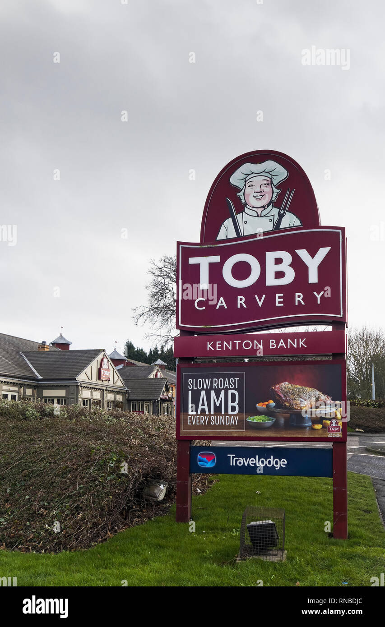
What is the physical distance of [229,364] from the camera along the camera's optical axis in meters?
8.79

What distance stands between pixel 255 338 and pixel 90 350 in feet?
91.0

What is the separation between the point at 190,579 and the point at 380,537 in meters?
3.71

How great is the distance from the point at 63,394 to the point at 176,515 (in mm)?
24664

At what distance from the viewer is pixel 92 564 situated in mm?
6730

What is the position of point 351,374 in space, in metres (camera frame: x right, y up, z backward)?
(14.81, -5.66, -43.88)

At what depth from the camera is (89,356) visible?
3403 centimetres

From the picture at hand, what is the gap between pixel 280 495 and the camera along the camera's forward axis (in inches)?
425

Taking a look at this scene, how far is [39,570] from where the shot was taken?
21.1 ft

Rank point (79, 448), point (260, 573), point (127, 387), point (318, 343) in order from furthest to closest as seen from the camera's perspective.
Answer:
point (127, 387)
point (79, 448)
point (318, 343)
point (260, 573)

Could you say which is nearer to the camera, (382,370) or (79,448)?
(79,448)

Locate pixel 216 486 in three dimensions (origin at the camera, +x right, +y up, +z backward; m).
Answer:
(0.62, -4.40, -12.01)

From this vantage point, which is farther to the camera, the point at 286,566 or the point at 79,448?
the point at 79,448

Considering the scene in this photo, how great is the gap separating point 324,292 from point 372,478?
776 centimetres

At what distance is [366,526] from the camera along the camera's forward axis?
8539mm

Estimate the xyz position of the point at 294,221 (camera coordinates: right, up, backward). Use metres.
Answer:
(2.00, 1.81, -9.21)

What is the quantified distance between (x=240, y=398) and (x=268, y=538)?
245 centimetres

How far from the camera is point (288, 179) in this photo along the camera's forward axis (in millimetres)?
9359

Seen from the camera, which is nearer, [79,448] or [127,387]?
[79,448]

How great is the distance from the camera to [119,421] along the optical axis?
1433 centimetres

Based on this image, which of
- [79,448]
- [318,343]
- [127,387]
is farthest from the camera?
[127,387]

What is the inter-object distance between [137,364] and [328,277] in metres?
64.4

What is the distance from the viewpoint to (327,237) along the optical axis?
8633mm
